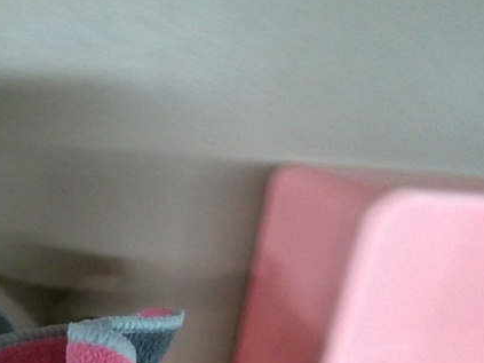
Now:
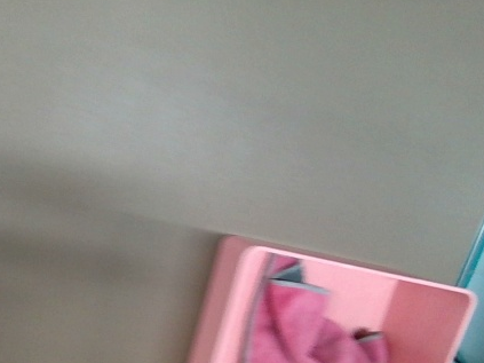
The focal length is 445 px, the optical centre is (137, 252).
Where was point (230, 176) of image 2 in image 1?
[285, 48]
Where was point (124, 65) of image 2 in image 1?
out of view
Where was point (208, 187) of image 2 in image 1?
[243, 76]
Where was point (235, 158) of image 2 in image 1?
[293, 5]
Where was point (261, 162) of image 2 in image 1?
[347, 7]
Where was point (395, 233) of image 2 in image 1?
out of view
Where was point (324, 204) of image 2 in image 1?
[467, 83]
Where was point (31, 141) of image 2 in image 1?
out of view
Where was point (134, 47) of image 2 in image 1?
out of view
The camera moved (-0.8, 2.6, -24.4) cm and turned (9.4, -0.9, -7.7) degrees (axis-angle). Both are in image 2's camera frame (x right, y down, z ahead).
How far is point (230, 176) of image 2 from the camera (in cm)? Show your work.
Same point in image 1: (285, 48)
Lens distortion: small
Corrected for the turn = (285, 48) rotated by (-9.4, 0.9, 7.7) degrees = (304, 150)
Disparity in x = 304 - 230 = 74 px
Pixels from centre = 304 - 137 = 167 px
Depth = (focal length × move right - pixels from centre × move ahead) / disparity = (445 × (-0.8) - 167 × (-24.4)) / 74 = (-356 - (-4074.8)) / 74 = 3718.8 / 74 = 50.3 cm
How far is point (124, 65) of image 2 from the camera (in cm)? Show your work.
Same point in image 1: out of view, so can't triangulate
Depth ≈ 45.5 cm
